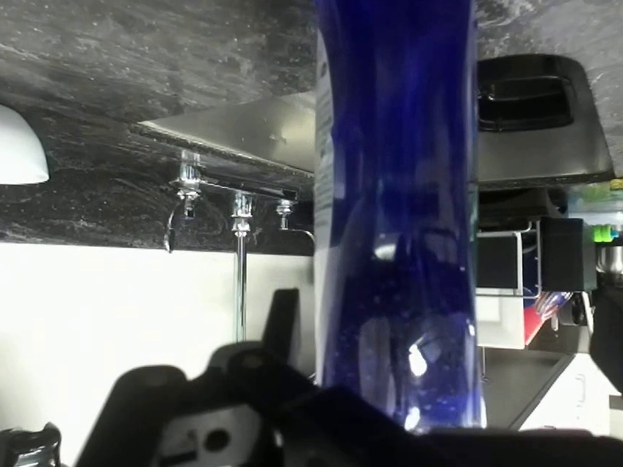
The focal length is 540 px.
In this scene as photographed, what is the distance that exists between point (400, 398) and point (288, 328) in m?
0.04

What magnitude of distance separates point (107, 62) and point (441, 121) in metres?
0.26

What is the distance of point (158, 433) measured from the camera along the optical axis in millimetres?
93

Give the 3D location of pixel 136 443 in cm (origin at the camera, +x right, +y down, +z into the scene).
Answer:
(-2.9, 3.5, 9.1)

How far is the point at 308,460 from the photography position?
0.09 meters

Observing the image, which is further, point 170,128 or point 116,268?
point 116,268

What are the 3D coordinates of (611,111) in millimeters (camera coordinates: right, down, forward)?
(235, -96, 409)

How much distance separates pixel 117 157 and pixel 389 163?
1.802 feet

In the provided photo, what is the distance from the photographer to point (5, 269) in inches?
22.30

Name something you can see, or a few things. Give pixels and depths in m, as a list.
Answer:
- soap bottle (398, 197): 0.150 m

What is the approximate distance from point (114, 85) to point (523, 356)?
2075mm

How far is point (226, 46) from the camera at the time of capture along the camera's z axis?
12.32 inches

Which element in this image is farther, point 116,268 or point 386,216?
point 116,268

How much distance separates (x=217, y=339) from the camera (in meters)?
0.82

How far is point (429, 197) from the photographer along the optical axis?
149mm

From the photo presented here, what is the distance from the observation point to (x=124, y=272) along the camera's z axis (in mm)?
685

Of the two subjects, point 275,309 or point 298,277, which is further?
point 298,277

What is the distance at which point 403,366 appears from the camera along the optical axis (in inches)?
5.78
